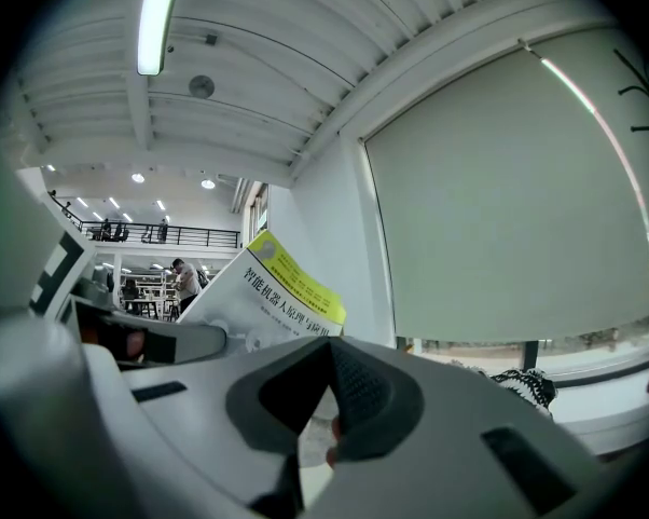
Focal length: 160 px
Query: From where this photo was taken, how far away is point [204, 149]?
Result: 1438 millimetres
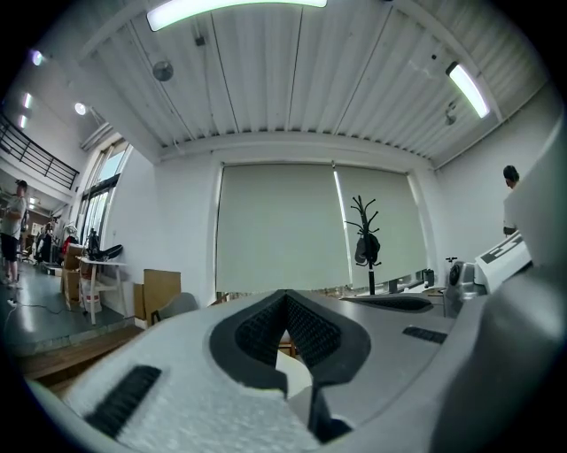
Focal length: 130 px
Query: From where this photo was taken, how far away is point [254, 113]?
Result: 1389 millimetres
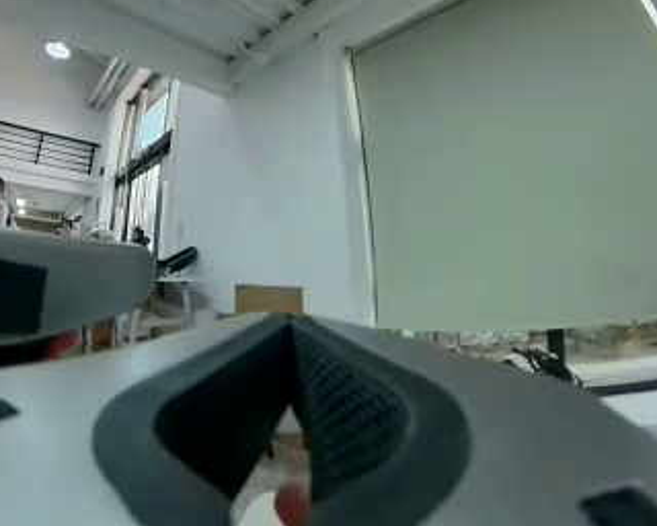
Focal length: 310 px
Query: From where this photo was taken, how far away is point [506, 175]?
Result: 1332 millimetres
